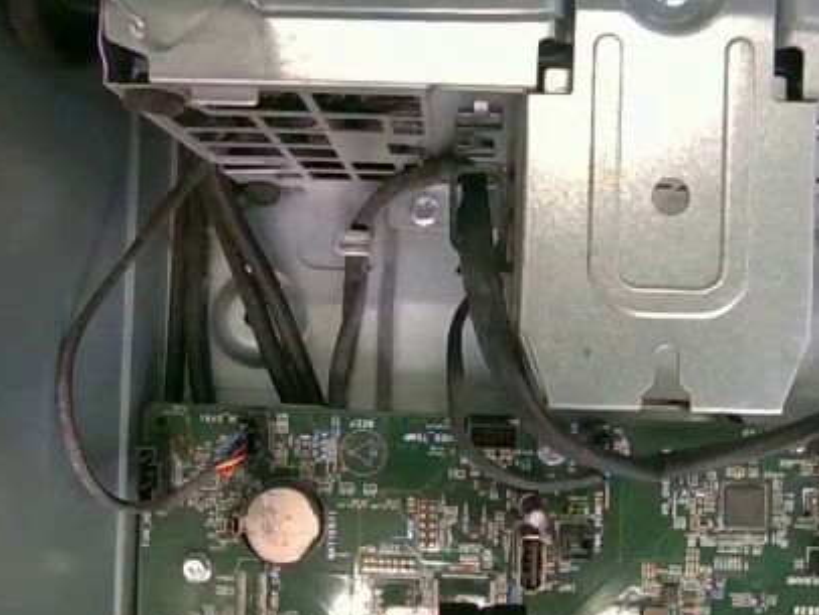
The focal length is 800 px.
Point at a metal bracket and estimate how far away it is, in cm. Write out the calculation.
Pixel: (668, 178)
Endpoints: (527, 156), (811, 163)
Apparent size = √((811 - 527)² + (163 - 156)²) = 284 px
True size ≈ 4.7 cm
Depth = focal length × true size / apparent size = 800 × 4.7 / 284 = 13.2 cm
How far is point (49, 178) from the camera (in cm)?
16.8
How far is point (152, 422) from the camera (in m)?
0.215
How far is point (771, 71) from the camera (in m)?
0.132
